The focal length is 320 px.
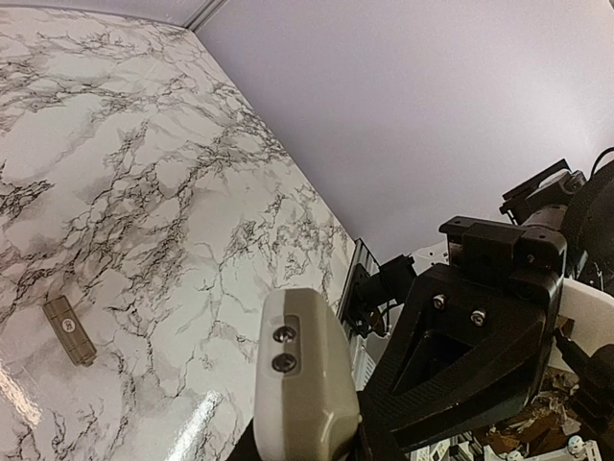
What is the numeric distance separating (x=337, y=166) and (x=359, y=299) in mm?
328

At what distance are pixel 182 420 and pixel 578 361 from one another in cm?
29.5

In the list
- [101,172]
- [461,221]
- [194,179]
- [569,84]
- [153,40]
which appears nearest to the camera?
[461,221]

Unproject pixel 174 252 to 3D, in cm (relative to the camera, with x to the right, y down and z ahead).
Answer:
(-15.5, 1.6, 33.9)

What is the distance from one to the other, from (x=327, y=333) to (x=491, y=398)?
9.6 cm

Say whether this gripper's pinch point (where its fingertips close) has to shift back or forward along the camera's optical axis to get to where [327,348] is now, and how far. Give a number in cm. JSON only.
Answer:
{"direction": "back", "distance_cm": 2.6}

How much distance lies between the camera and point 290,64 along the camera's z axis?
2.293 ft

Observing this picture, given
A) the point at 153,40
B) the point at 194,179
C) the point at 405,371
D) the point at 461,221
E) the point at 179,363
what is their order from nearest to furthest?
the point at 405,371 < the point at 461,221 < the point at 179,363 < the point at 194,179 < the point at 153,40

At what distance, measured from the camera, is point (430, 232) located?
77.7cm

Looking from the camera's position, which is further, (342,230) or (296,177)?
(342,230)

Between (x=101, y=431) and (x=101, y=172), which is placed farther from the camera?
(x=101, y=172)

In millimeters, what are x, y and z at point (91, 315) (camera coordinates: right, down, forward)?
(-188, 66, 226)

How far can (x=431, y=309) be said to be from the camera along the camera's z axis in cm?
13.7

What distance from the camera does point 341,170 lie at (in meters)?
0.773

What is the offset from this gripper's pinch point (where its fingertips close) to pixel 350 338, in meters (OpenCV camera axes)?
(0.065, 0.125, 0.458)

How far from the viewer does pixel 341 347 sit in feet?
0.245

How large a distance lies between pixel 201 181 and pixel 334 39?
0.479 metres

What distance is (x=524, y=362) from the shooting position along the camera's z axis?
112mm

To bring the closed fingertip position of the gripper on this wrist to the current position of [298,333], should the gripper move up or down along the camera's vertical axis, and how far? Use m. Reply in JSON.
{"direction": "up", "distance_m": 0.032}

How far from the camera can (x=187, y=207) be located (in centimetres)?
39.0

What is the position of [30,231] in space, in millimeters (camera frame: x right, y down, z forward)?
(-244, -5, 205)

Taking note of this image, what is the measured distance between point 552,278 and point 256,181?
0.515 metres

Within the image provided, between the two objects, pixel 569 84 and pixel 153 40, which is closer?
pixel 153 40

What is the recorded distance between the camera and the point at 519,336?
100 mm

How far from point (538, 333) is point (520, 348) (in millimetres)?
10

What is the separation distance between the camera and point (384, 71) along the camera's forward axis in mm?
657

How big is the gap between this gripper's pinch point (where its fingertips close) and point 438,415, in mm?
51
